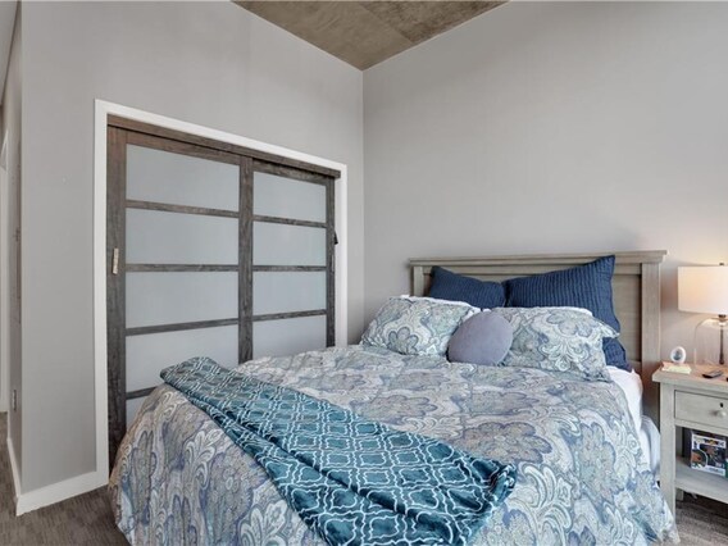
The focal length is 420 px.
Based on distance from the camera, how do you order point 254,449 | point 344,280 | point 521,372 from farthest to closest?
point 344,280 > point 521,372 > point 254,449

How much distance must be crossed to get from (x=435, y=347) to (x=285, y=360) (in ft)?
2.61

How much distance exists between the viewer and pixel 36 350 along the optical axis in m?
1.99

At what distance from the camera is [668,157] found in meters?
2.27

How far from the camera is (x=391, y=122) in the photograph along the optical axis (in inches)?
139

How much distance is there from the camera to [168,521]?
1.31m

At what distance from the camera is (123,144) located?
234cm

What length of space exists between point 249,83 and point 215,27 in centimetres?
38

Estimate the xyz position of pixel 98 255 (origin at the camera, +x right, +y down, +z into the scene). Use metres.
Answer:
(-1.41, -0.09, 2.19)

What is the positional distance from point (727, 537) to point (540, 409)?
1.24 meters

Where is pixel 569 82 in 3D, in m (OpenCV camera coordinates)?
(1.24, -1.15, 2.59)

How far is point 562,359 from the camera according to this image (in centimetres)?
197

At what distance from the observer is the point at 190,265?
262cm

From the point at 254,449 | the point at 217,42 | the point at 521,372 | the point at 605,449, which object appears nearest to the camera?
the point at 254,449

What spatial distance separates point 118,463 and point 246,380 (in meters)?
0.65

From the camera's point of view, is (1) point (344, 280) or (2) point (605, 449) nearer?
(2) point (605, 449)

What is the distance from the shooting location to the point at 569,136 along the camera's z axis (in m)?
2.60

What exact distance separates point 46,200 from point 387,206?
2.35 m

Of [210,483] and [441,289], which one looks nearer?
[210,483]

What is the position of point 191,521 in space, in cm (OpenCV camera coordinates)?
(-49, 70, 117)

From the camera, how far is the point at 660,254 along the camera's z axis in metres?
2.19

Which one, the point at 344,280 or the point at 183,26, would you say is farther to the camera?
the point at 344,280

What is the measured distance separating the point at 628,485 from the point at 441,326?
108 centimetres
